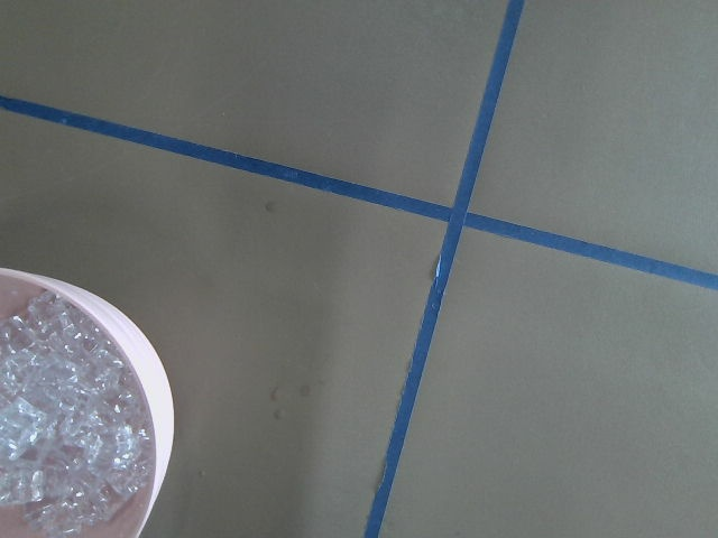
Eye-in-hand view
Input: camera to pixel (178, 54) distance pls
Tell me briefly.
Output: From the lens, pixel (178, 54) is about 366 millimetres away.
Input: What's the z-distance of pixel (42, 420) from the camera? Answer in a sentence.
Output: From where the picture was taken, pixel (42, 420) is about 326 millimetres away.
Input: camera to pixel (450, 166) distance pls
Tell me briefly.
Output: The camera depth at pixel (450, 166) is 363 millimetres.
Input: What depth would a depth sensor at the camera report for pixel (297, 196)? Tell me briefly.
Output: Pixel (297, 196) appears at a camera distance of 369 millimetres.
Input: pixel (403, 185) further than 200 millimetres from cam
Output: yes
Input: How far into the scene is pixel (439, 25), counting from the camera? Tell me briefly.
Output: The camera is separated from pixel (439, 25) by 357 millimetres.
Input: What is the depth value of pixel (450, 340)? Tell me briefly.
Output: Pixel (450, 340) is at a depth of 370 millimetres.
